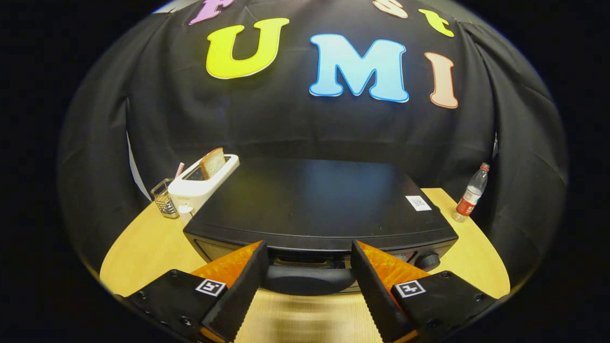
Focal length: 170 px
1. Judging from the image, how far is the black toaster oven at pixel [315, 207] from the white toaster at pixel [203, 184]?
a: 0.639 metres b: 1.090 metres c: 0.220 metres d: 0.375 metres
c
2. Which is nearer to the camera, would you say: the black toaster oven at pixel [315, 207] or the white toaster at pixel [203, 184]?
a: the white toaster b: the black toaster oven
b
3. How far away from the viewer does the spot at pixel [367, 104] sit?
a: 0.289 metres b: 0.502 metres c: 0.875 metres
b
4. Which is further into the scene, the spot at pixel [276, 178] or the spot at pixel [452, 116]?
a: the spot at pixel [276, 178] b: the spot at pixel [452, 116]
b
5. Which one is closer to the lens, the spot at pixel [427, 174] or the spot at pixel [372, 245], in this image?
a: the spot at pixel [372, 245] b: the spot at pixel [427, 174]
a
6. Which of these two is further from the camera: the spot at pixel [410, 219], the spot at pixel [312, 48]?
a: the spot at pixel [312, 48] b: the spot at pixel [410, 219]
a
7. What distance separates the spot at pixel [367, 104] from the spot at pixel [372, 245]?
a: 0.935 metres b: 0.513 metres c: 1.704 metres d: 0.281 metres
b
8. What's the as-the-crow-flies distance from the spot at pixel [410, 219] to the spot at pixel [276, 178]?
a: 0.198 metres b: 0.107 metres c: 0.058 metres
a
